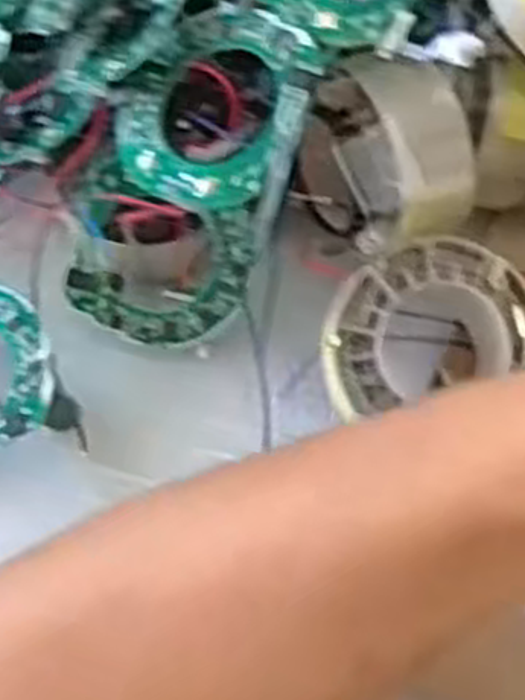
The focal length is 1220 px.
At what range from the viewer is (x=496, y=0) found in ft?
1.20

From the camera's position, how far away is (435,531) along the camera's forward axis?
263 millimetres

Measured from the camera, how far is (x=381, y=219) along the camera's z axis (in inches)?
15.08

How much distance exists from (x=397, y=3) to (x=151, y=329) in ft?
0.44

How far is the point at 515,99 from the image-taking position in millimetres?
388

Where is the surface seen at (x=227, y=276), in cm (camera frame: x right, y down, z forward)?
(-1.2, -2.5, 40.4)

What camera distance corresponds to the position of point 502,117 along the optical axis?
0.39 m

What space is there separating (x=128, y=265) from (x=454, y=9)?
0.462ft

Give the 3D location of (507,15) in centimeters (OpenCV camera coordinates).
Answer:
(7.4, -10.2, 36.5)

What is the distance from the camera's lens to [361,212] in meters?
0.39

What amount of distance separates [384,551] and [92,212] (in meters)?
0.18

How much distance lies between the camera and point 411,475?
0.882ft

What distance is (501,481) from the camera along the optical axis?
0.848 ft

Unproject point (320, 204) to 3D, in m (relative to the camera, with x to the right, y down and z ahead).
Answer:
(0.020, -0.050, 0.412)

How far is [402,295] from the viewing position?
1.206ft
